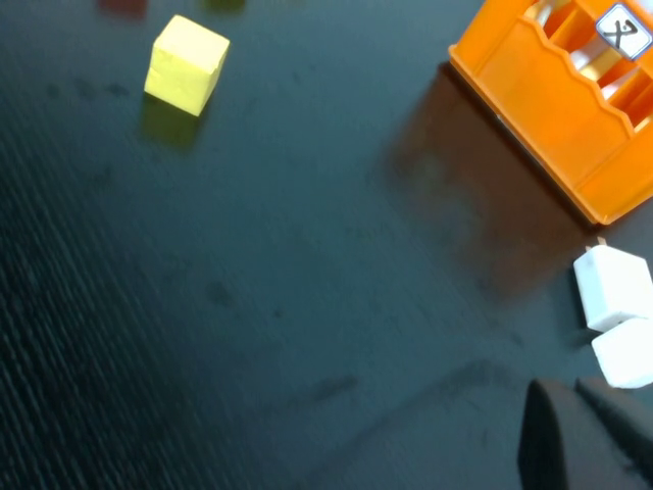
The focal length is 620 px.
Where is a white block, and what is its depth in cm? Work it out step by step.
Location: (615, 285)
Endpoints: (606, 245), (624, 321)
Span in pixels = √((624 - 606)² + (321 - 245)²) = 78 px
Actual span ≈ 5.6 cm
Distance from the camera = focal length · actual span / span in pixels = 620 · 5.6 / 78 = 44.5 cm
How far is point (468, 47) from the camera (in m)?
0.512
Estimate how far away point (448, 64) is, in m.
0.524
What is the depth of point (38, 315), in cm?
27.5
